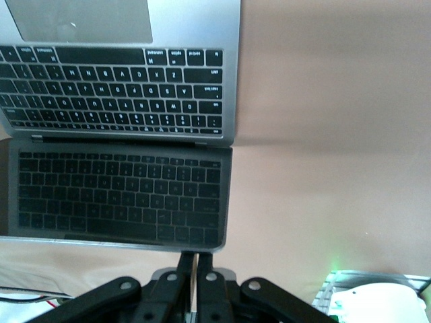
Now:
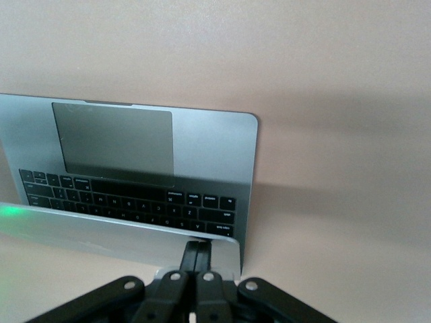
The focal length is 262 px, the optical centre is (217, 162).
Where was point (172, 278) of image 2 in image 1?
on the gripper
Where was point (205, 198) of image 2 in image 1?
[189, 54]
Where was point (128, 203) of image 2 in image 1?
[105, 73]
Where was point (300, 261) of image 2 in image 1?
[292, 119]
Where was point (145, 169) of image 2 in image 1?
[116, 23]
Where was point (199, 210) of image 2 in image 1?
[184, 71]
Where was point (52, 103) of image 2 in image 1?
out of view
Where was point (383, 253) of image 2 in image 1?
[373, 99]
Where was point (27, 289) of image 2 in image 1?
hidden
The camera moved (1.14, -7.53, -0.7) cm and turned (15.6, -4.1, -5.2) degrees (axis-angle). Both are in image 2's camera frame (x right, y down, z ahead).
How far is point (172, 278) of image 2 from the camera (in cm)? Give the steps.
In image 1: it moves with the camera, so can't triangulate
Estimated depth ≈ 11.6 cm
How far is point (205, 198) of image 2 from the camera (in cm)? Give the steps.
In image 1: (189, 54)
Lens distortion: small
Corrected for the turn = (189, 54) rotated by (-15.6, 4.1, 5.2) degrees = (215, 130)
Shift in y = 130 − 198 = -68 px
Pixels from centre = 130 − 162 = -32 px
Depth = (focal length × move down − pixels from centre × move ahead) ÷ shift = (262 × (-7.53) − (-32) × (-0.7)) ÷ (-68) = (-1972.86 − 22.4) ÷ (-68) = -1995.26 ÷ (-68) = 29.3 cm
